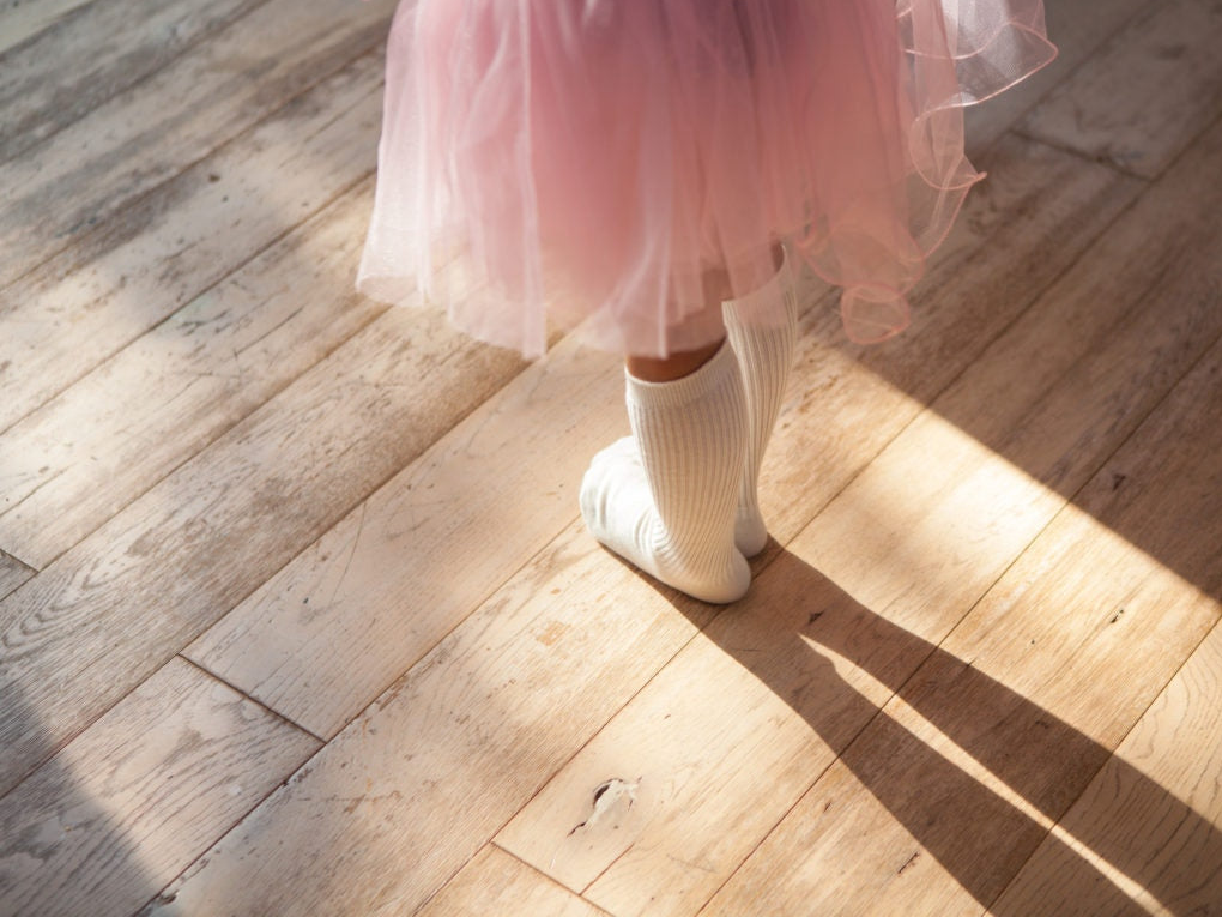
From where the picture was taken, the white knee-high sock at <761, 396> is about 1.60 m away.
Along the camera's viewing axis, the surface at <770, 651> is 1.65 m out.
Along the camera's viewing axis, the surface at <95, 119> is 2.23 m out.
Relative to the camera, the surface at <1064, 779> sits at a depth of 1.55 m.
